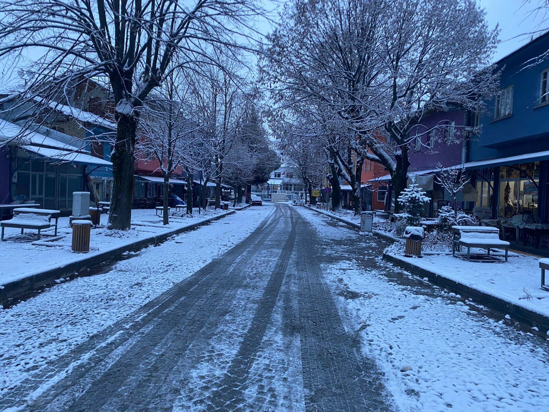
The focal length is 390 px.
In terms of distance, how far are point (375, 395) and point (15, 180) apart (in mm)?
18900

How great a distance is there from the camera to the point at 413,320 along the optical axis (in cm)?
552

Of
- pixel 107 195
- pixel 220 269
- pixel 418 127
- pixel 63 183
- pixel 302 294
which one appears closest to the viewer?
pixel 302 294

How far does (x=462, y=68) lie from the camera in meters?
15.4

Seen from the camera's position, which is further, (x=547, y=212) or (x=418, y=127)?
(x=418, y=127)

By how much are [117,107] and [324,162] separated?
92.8 feet

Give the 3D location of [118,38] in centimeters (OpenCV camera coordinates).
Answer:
(-498, -534, 1248)

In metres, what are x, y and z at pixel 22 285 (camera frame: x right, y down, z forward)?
(-4.14, 1.30, 6.39)

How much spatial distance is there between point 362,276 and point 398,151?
9920mm

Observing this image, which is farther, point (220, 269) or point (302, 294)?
point (220, 269)

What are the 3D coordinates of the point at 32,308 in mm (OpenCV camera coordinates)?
(-3526, 1490, 5676)

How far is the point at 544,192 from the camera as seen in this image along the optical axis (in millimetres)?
13289

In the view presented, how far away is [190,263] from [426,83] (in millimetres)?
11669

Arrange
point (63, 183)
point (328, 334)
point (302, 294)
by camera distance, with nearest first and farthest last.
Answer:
point (328, 334) → point (302, 294) → point (63, 183)

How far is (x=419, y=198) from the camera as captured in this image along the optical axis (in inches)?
492

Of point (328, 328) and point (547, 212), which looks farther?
point (547, 212)

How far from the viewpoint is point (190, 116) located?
17.2 meters

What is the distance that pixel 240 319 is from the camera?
533 centimetres

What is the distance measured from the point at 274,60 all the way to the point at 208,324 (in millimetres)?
8117

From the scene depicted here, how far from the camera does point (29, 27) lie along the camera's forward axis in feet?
32.0

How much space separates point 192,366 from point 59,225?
13.6m

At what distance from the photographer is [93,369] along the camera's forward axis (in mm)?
3762

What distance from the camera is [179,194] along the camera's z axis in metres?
46.4
